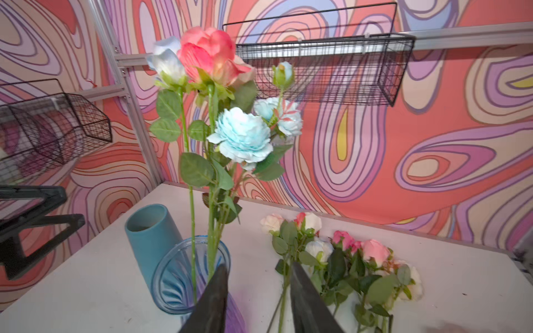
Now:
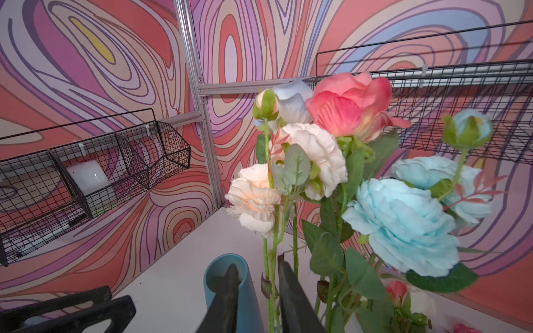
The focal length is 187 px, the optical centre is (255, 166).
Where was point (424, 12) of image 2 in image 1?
out of view
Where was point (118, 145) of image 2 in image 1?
[17, 119]
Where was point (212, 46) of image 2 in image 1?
[125, 13]
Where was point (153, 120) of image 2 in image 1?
[61, 92]
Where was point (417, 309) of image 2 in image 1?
[308, 226]
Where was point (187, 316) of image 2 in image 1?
[124, 278]
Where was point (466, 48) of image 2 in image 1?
[328, 27]
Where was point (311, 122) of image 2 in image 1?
[186, 73]
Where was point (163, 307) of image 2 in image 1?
[98, 276]
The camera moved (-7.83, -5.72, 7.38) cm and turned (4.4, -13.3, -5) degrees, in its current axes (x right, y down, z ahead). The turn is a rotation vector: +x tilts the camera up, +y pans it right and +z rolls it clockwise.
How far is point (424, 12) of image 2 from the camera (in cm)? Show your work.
Same point in image 1: out of view, so can't triangulate
Estimated depth ~ 33.5 cm
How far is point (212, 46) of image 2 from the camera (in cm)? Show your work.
Same point in image 1: (125, 13)
Lens distortion: small, but non-square pixels can throw off triangulation
Estimated depth ~ 60.6 cm
